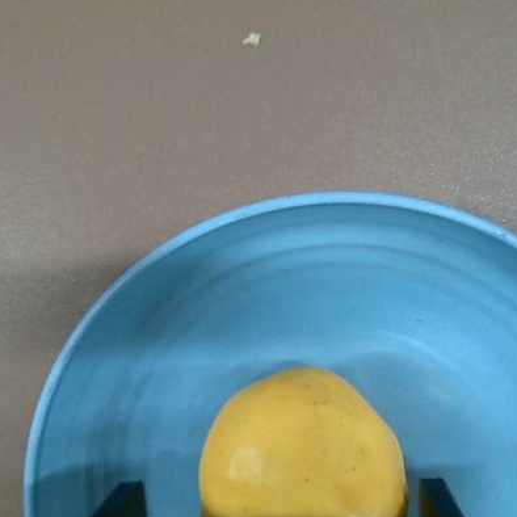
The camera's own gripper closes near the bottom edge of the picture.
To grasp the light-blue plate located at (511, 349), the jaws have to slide right.
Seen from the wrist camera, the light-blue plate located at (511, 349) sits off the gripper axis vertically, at 4.9 centimetres up.
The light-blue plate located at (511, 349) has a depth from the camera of 15.5 centimetres.
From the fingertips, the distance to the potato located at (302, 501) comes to 4.5 centimetres.
